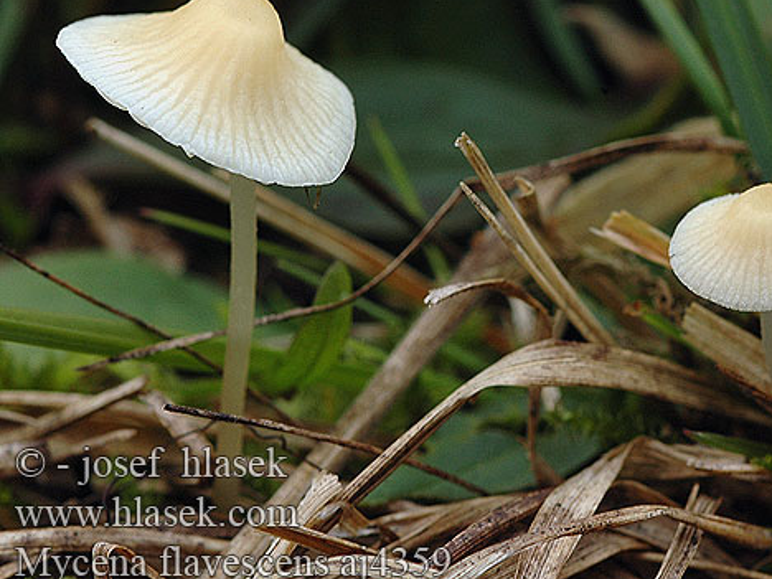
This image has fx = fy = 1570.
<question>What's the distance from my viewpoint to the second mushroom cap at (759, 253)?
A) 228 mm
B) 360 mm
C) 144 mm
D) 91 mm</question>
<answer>D</answer>
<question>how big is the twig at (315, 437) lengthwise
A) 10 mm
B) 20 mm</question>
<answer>B</answer>
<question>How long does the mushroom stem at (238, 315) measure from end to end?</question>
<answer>20 mm</answer>
